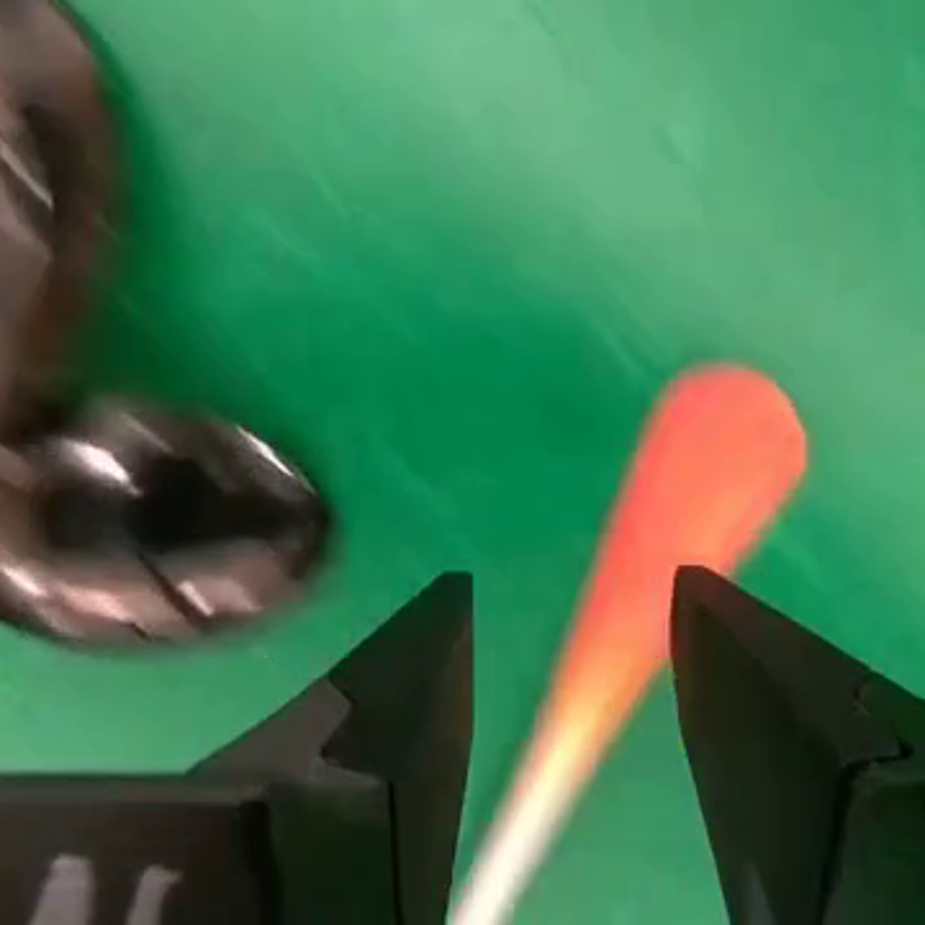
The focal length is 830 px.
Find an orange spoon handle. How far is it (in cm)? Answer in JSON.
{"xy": [682, 502], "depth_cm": 13.4}
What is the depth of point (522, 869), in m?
0.149
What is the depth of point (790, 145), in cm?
12.4
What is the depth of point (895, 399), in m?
0.134
